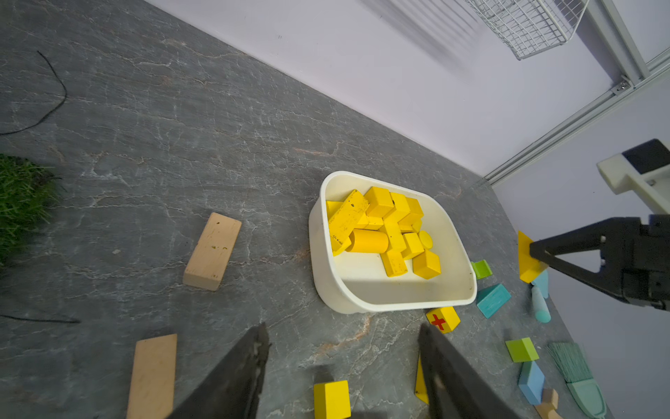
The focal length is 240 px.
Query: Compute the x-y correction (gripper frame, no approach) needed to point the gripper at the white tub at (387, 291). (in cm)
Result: To center the white tub at (387, 291) on the tool axis, the gripper moves 6.9 cm to the right and 15.9 cm down.
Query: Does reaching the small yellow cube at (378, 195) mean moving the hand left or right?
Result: Easy: right.
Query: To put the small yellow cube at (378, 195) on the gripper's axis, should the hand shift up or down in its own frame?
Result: You'd move down.
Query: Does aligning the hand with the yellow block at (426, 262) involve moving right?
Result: yes
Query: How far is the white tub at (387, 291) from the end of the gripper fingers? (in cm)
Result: 24.9 cm away.
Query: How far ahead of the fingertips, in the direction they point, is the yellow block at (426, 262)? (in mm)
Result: The yellow block at (426, 262) is 220 mm ahead.
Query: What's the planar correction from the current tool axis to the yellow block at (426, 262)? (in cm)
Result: You'd move 13.5 cm to the right and 14.5 cm down.
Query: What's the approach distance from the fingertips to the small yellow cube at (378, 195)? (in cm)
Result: 23.6 cm or so.
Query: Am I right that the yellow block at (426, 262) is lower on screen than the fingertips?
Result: No.
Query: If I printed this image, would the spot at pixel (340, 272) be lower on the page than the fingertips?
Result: No.
